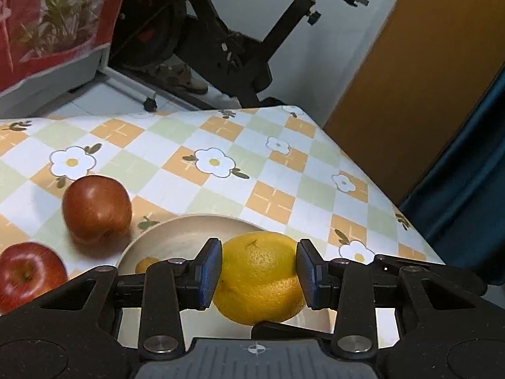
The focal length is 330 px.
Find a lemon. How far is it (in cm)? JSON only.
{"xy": [260, 277], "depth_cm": 15.8}
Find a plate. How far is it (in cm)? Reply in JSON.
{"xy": [172, 237], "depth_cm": 29.8}
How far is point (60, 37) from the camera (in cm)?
85.5
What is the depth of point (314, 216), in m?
0.414
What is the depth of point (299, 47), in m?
1.341
